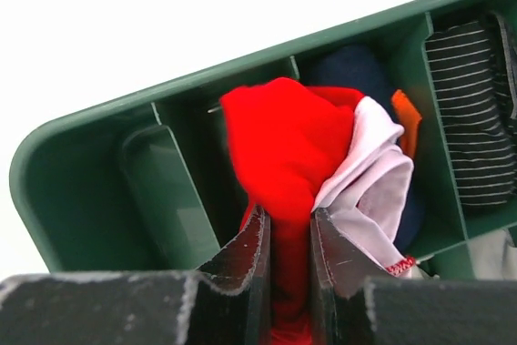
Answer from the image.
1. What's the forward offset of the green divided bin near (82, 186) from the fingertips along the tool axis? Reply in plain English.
The forward offset of the green divided bin near (82, 186) from the gripper's fingertips along the gripper's pointing direction is 2.1 centimeters.
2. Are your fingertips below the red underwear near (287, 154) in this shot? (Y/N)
Y.
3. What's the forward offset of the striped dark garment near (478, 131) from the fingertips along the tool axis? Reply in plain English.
The forward offset of the striped dark garment near (478, 131) from the gripper's fingertips along the gripper's pointing direction is 5.0 centimeters.
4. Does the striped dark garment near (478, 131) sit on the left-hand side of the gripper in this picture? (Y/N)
N
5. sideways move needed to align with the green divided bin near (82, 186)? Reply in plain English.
Compared with the fingertips, the green divided bin near (82, 186) sits off to the side by 10.3 centimeters left.
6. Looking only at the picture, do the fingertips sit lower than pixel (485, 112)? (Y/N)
Y.
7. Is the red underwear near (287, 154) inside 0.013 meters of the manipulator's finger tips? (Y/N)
N
